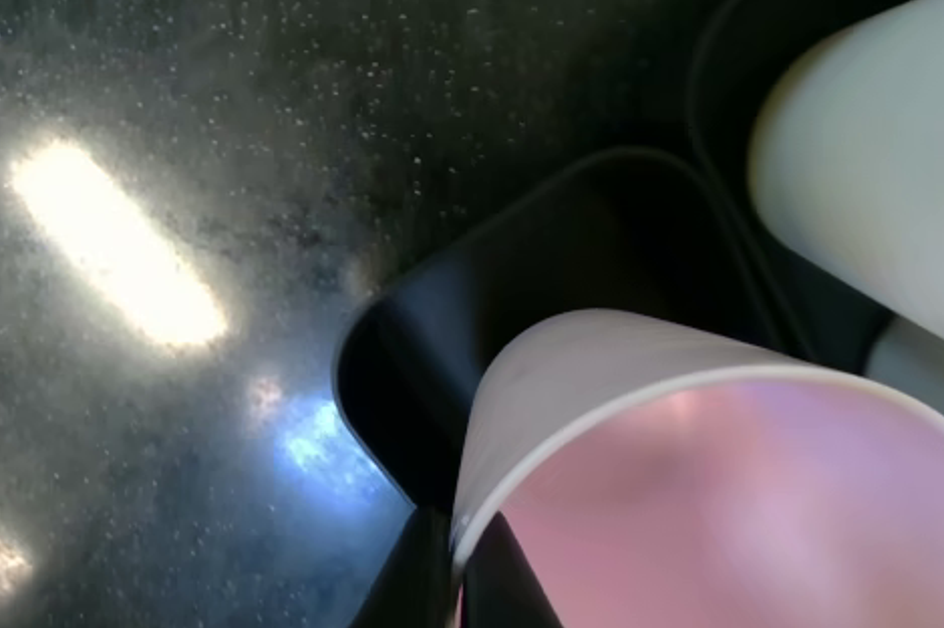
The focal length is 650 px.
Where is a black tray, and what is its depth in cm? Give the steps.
Pixel: (616, 240)
Endpoints: (345, 420), (732, 232)
Size in pixels = sqrt((732 - 345)^2 + (420 - 232)^2) = 430 px
Physical size: about 11.8 cm
Depth = focal length * physical size / size in pixels = 650 * 11.8 / 430 = 17.8 cm
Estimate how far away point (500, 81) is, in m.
0.163
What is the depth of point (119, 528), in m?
0.187
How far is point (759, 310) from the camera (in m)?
0.182
